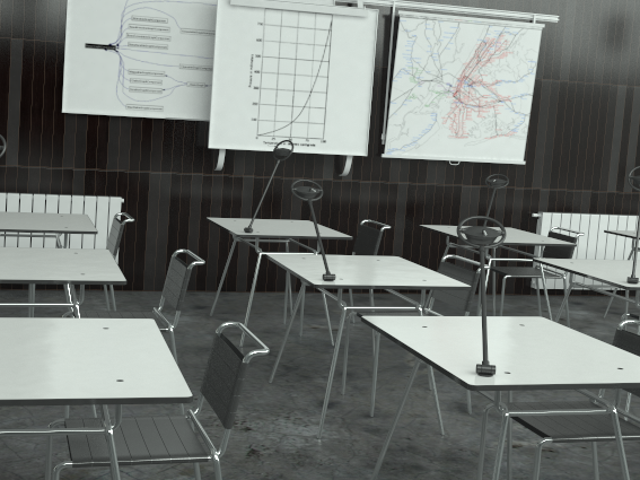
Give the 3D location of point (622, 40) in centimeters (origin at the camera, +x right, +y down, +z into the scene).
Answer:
(247, -163, 814)

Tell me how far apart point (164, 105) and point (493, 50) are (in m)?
2.56

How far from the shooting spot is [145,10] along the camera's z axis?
702 centimetres

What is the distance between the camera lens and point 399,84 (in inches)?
296

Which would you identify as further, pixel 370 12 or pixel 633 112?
pixel 633 112

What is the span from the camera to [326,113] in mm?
7293

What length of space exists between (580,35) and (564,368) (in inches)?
225

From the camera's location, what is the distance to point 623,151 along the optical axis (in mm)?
8278

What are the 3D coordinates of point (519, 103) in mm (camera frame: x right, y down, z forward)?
(1567, -1072, 7835)

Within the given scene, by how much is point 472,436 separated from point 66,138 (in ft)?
12.9

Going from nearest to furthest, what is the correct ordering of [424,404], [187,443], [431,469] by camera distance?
1. [187,443]
2. [431,469]
3. [424,404]

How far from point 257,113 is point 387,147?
42.9 inches

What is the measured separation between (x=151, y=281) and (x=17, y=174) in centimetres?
123

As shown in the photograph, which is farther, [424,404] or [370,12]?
[370,12]

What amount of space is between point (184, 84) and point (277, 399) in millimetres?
3150

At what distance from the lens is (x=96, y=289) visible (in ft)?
23.8

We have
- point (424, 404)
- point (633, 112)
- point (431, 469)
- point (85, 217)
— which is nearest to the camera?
point (431, 469)

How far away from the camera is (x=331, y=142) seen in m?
7.33

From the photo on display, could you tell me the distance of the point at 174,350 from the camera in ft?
13.8

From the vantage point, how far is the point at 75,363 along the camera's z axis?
2.59 meters

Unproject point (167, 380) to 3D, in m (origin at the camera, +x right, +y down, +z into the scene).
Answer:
(-0.38, 0.34, 2.48)

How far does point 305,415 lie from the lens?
14.8ft
